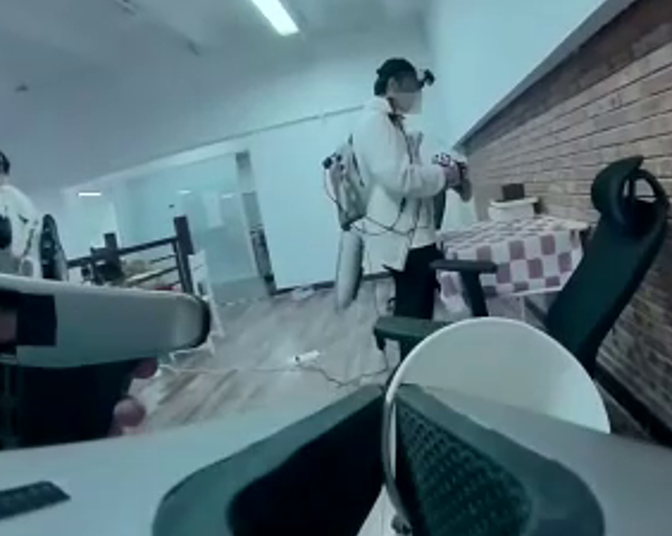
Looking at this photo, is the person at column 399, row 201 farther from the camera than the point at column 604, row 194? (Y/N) Y
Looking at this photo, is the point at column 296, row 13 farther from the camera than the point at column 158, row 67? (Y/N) N
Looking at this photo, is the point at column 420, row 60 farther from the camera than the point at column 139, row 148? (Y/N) N
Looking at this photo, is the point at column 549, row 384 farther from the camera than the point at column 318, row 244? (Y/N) N
